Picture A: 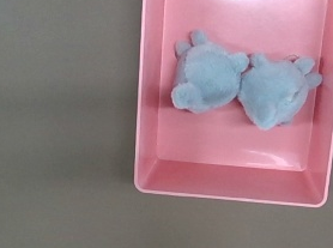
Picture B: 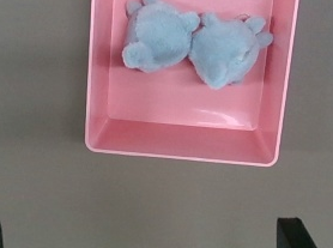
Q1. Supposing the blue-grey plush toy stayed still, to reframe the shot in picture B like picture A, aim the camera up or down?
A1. up

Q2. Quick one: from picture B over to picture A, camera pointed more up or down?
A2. up

